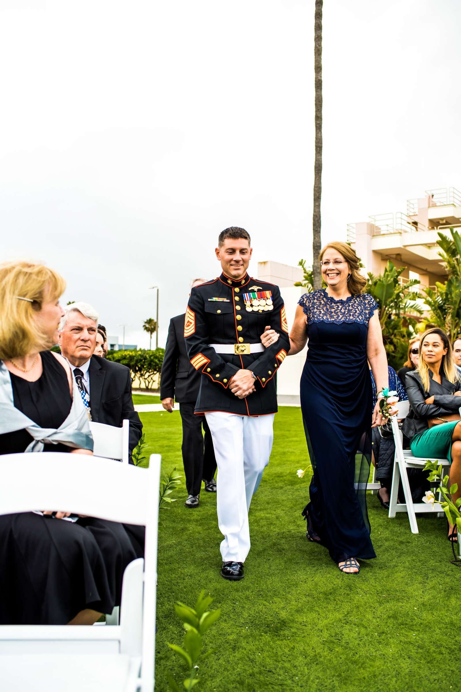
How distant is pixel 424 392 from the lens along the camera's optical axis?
4957 millimetres

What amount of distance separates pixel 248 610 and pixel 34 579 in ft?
5.31

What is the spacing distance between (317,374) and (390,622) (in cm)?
168

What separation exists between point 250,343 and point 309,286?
59.6 feet

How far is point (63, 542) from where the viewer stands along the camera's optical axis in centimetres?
179

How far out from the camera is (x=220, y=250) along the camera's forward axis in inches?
153

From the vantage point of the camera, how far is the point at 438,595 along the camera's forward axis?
3.27 metres

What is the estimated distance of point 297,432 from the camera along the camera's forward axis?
11242 mm

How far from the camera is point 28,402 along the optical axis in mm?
2211

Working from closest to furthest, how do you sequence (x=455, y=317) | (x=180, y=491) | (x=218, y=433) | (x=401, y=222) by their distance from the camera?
(x=218, y=433) → (x=180, y=491) → (x=455, y=317) → (x=401, y=222)

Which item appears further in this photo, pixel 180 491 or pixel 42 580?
pixel 180 491

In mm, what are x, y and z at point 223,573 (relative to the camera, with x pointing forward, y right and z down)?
(3535, -41, 1421)

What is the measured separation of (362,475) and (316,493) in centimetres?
39

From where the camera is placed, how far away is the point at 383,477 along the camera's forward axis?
218 inches

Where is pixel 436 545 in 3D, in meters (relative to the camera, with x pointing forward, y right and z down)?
(4.25, 1.54, 1.50)

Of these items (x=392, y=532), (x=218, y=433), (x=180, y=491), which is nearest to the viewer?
(x=218, y=433)

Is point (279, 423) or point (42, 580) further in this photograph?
point (279, 423)

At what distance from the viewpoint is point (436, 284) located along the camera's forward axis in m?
23.4

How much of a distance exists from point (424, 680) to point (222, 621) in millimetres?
1011

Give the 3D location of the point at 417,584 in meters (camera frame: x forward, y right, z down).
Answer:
(3.43, 1.13, 1.45)

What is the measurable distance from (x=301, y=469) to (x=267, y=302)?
3768mm

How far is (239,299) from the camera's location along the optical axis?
12.7ft

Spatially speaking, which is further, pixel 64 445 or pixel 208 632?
pixel 208 632
